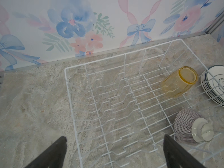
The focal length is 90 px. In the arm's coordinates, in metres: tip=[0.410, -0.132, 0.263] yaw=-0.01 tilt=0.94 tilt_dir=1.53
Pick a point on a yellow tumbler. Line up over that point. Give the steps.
Yellow tumbler: pixel (179, 81)
Where the gripper would land: (109, 140)
Offset right in the picture: about 0.225 m
Offset up in the picture: about 0.155 m
Picture right, in the arm's axes = (cos(yaw), sin(yaw)) = (cos(-0.01), sin(-0.01)) = (1.000, -0.010)
Picture up, in the arm's axes = (-sin(yaw), cos(yaw)) = (0.010, 1.000)
Move = offset right * picture right + offset up * picture up = 0.225 * (1.000, -0.010) + 0.155 * (0.010, 1.000) = (0.227, 0.153) m
Target = tip + move = (0.410, -0.132) + (0.227, 0.153) = (0.637, 0.021) m
Distance to move = sqrt(0.227^2 + 0.153^2) = 0.274 m
Lined up to begin with (within 0.02 m)? 0.274 >= 0.02, so no
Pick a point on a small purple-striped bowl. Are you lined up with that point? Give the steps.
Small purple-striped bowl: pixel (190, 125)
Where the gripper would land: (109, 140)
Offset right in the picture: about 0.243 m
Offset up in the picture: about 0.033 m
Picture right, in the arm's axes = (cos(yaw), sin(yaw)) = (cos(-0.01), sin(-0.01)) = (1.000, -0.010)
Picture up, in the arm's axes = (-sin(yaw), cos(yaw)) = (0.010, 1.000)
Move = offset right * picture right + offset up * picture up = 0.243 * (1.000, -0.010) + 0.033 * (0.010, 1.000) = (0.243, 0.031) m
Target = tip + move = (0.410, -0.132) + (0.243, 0.031) = (0.653, -0.101) m
Distance to move = sqrt(0.243^2 + 0.031^2) = 0.245 m
Lined up (within 0.02 m)? 0.245 >= 0.02, so no
